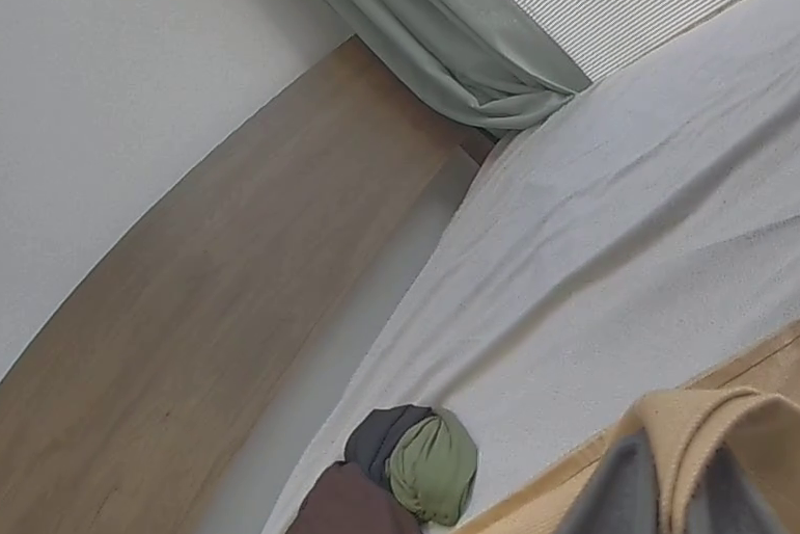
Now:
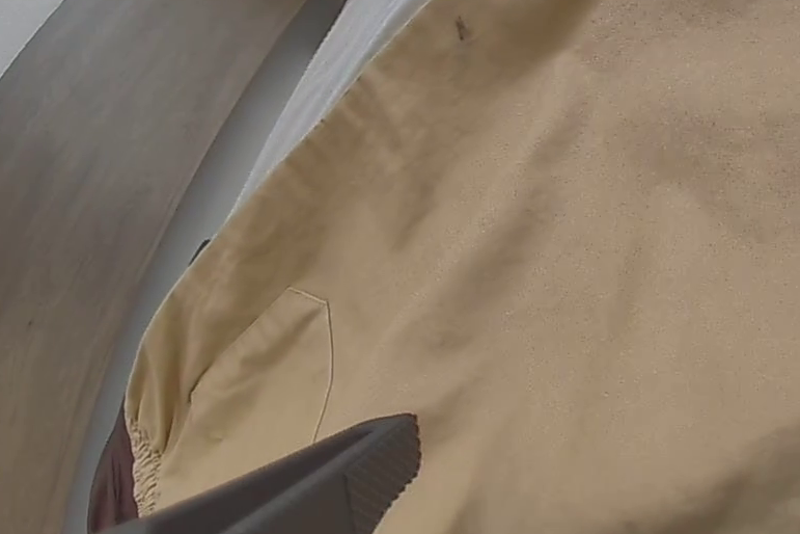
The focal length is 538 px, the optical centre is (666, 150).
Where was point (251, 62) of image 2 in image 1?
[393, 217]
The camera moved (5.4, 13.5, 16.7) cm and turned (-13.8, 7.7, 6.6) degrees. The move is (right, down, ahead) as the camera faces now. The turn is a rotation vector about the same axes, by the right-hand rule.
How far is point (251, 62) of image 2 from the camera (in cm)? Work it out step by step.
Same point in image 1: (393, 217)
Lens distortion: too large to triangulate
Depth ≈ 88.2 cm
